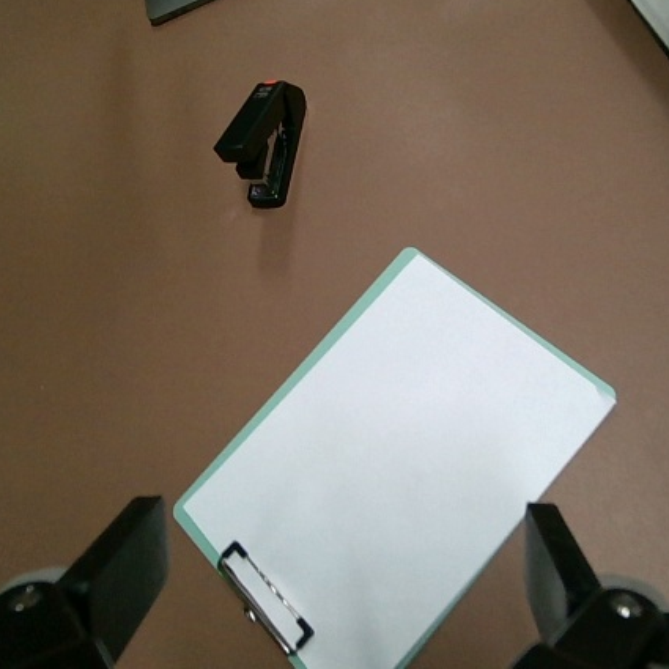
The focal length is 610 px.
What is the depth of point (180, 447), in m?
0.534
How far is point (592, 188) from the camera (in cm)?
53.8
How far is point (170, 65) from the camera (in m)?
0.740
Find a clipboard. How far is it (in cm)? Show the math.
Pixel: (395, 465)
Edges: (264, 618), (506, 315)
Size in pixels = √((506 − 264)² + (618 − 315)²) = 388 px
Actual size ≈ 30.0 cm
Depth = focal length × actual size / size in pixels = 610 × 30.0 / 388 = 47.2 cm
